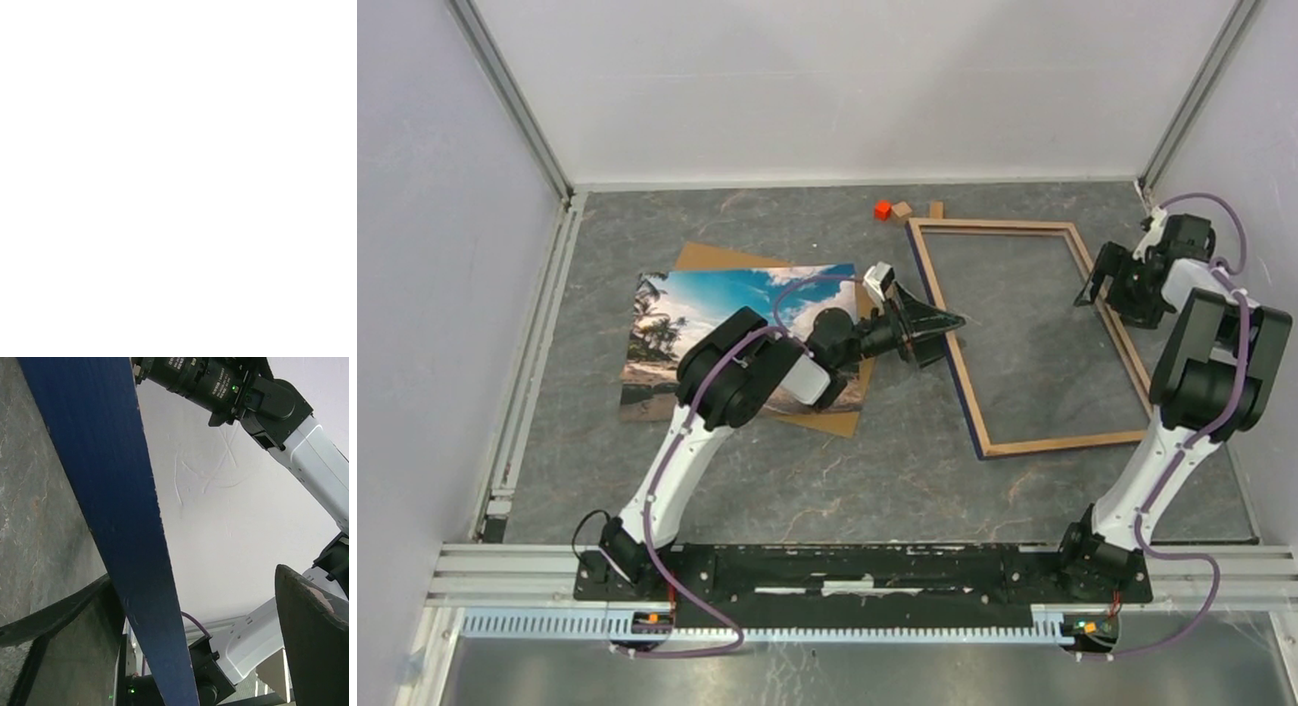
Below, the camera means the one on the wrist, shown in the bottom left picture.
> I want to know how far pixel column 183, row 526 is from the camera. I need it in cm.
About 65.7cm.
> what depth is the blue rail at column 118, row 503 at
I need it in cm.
About 7.5cm.
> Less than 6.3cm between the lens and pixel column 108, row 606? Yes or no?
No.
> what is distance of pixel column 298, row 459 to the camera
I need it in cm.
About 36.4cm.
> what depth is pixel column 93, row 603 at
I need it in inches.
About 4.0in.
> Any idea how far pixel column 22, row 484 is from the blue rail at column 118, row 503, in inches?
About 8.6in.
